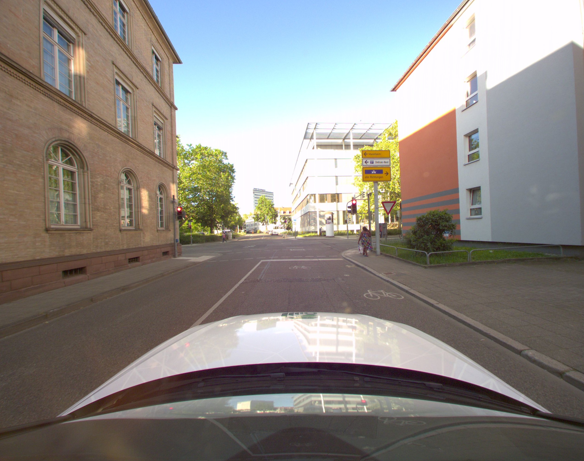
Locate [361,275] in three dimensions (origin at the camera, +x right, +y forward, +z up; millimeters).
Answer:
(2385, 7402, -1508)

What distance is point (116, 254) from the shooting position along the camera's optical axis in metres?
9.11

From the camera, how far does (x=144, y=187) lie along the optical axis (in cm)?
1149

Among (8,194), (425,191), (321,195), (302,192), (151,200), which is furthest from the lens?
(302,192)

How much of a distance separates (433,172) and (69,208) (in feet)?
57.9

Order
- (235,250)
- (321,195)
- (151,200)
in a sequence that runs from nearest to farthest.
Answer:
(151,200) < (235,250) < (321,195)

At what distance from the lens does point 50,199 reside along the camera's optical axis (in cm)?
662

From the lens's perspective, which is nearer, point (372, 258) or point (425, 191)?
point (372, 258)

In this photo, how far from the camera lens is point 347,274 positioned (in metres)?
7.61

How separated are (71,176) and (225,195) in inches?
1110

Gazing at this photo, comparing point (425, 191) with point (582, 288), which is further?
point (425, 191)

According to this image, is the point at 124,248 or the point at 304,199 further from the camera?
the point at 304,199

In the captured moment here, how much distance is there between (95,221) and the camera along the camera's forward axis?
8244 mm

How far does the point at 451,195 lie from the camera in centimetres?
1211

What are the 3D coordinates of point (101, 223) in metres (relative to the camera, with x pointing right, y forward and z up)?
(-7.26, 8.50, 0.24)

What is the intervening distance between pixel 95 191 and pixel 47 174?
1779 mm

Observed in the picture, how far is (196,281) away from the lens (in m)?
7.38

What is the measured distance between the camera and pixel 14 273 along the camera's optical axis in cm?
559

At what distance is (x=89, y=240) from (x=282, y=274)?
22.9 ft

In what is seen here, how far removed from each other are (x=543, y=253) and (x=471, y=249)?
2.06m

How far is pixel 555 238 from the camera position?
764 cm

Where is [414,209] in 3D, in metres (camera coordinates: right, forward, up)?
(8.78, 15.48, 1.46)

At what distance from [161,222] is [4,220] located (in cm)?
843
